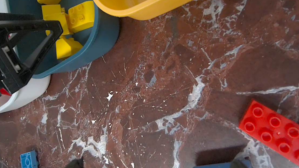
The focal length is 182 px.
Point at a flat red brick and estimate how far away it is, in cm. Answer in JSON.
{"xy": [281, 134], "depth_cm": 17.3}
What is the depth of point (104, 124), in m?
0.283
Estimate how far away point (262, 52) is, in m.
0.199
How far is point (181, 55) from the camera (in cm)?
23.6
